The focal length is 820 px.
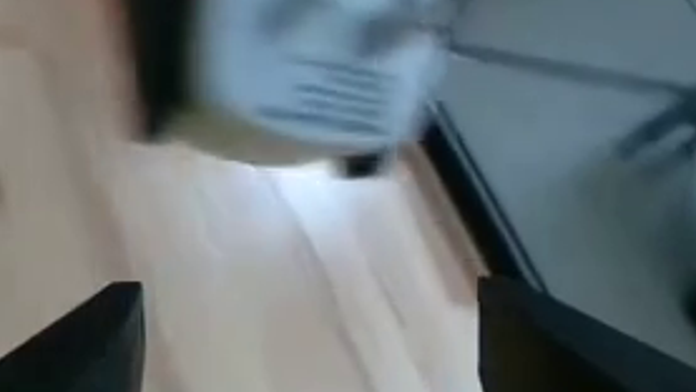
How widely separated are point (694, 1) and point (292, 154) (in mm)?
4616

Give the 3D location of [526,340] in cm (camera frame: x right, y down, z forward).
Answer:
(1.9, 1.6, 9.3)

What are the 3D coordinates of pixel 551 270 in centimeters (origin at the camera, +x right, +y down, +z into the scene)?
(54.2, 20.0, 230.5)

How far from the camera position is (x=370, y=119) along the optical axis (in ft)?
0.347

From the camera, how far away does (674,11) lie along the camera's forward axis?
4497mm

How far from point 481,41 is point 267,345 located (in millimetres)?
2591

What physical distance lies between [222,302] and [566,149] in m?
2.573

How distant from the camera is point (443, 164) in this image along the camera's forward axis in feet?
1.631

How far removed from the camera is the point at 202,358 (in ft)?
1.030

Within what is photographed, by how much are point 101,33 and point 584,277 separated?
2.177 meters

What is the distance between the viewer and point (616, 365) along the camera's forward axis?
0.081 meters

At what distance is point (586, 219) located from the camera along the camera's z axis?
2.598 m

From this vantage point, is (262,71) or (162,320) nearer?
(262,71)

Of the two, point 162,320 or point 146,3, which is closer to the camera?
point 146,3

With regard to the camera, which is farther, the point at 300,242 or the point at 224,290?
the point at 300,242

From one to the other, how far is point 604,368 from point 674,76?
4144 mm

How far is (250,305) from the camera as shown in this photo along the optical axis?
34.5cm

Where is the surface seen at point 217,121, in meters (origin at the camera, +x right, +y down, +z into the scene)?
(-0.017, -0.010, 0.104)

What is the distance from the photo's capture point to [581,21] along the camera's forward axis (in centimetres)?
357.0

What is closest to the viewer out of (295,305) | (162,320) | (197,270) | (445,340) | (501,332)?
(501,332)

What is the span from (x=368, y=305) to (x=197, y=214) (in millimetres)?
95

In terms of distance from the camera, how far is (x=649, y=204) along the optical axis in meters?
2.961

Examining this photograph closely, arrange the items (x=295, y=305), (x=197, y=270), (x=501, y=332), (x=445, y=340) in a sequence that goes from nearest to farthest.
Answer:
(x=501, y=332), (x=197, y=270), (x=295, y=305), (x=445, y=340)
